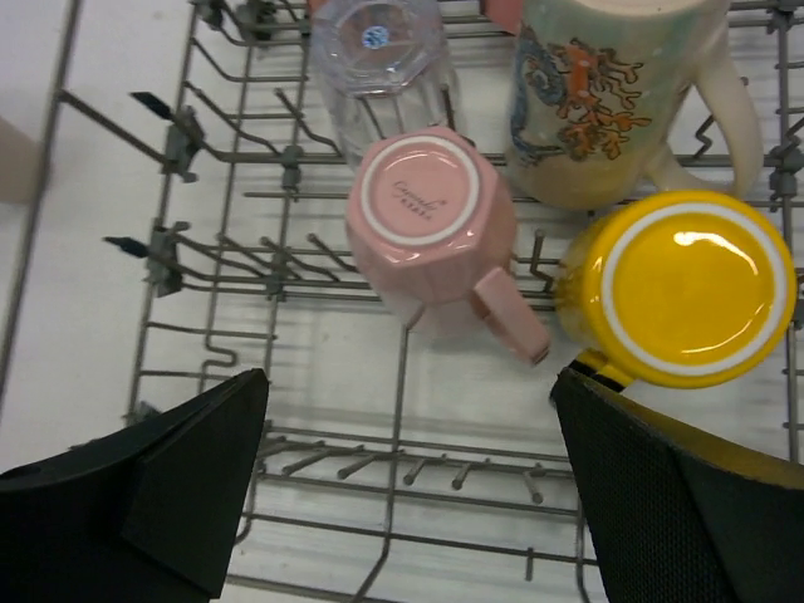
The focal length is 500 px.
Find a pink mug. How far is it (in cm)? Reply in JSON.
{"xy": [427, 214], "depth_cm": 19.3}
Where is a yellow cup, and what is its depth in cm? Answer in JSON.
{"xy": [679, 283], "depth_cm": 19.8}
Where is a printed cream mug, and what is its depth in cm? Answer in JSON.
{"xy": [603, 94], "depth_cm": 19.8}
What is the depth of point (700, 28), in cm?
17.0
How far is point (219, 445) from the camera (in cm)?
11.7
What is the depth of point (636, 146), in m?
0.232
